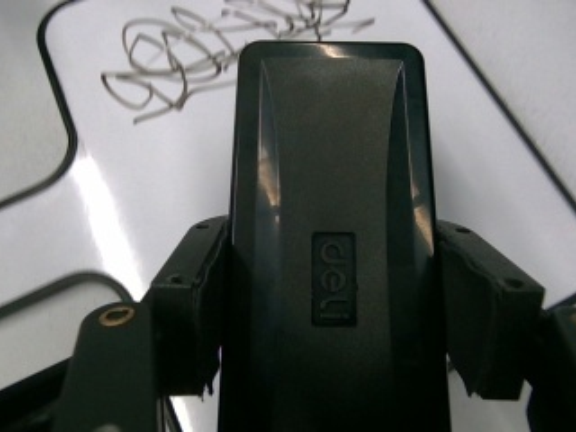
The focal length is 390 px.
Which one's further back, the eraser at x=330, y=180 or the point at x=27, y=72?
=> The point at x=27, y=72.
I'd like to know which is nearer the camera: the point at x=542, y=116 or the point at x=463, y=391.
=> The point at x=463, y=391.
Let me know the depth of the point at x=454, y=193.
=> 14.5 centimetres.
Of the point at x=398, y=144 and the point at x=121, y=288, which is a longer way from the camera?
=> The point at x=121, y=288.
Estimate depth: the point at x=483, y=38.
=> 16.8 centimetres.
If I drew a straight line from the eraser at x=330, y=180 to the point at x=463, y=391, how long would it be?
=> 8.3 centimetres.
